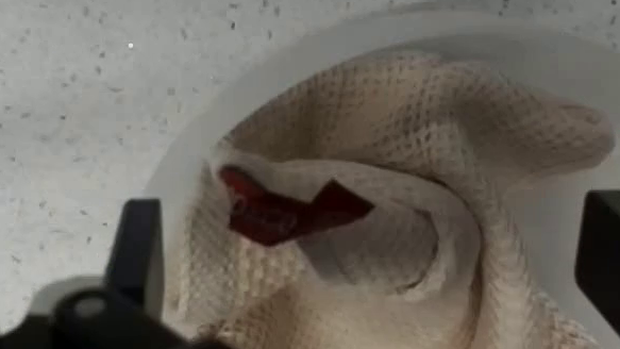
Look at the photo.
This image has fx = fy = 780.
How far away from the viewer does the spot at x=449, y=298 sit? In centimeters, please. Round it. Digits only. 26
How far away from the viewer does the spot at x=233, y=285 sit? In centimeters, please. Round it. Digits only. 24
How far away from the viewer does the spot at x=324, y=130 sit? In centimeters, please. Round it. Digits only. 26
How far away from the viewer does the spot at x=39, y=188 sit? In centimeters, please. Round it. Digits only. 28
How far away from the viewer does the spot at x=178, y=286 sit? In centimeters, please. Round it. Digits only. 23
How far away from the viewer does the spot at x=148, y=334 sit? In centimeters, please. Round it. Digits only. 11
